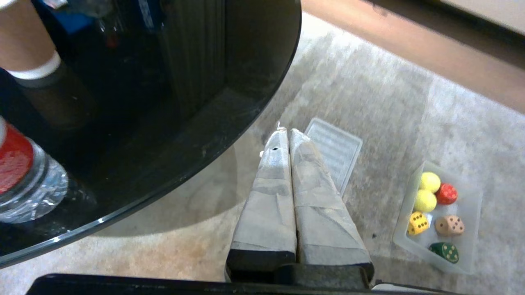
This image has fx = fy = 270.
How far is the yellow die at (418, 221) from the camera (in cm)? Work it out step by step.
Real size ≈ 6.2 cm
Endpoints: (416, 234), (421, 212)
Size in the image = √((421 - 416)² + (234 - 212)²) = 23 px
Distance = focal length · real size / size in the image = 270 · 6.2 / 23 = 72.8 cm
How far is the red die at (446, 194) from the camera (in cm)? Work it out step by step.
Real size ≈ 6.2 cm
Endpoints: (446, 183), (446, 204)
Size in the image = 204 - 183 = 21 px
Distance = focal length · real size / size in the image = 270 · 6.2 / 21 = 79.7 cm
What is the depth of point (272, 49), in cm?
41.5
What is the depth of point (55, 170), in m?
0.249
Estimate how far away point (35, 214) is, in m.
0.245
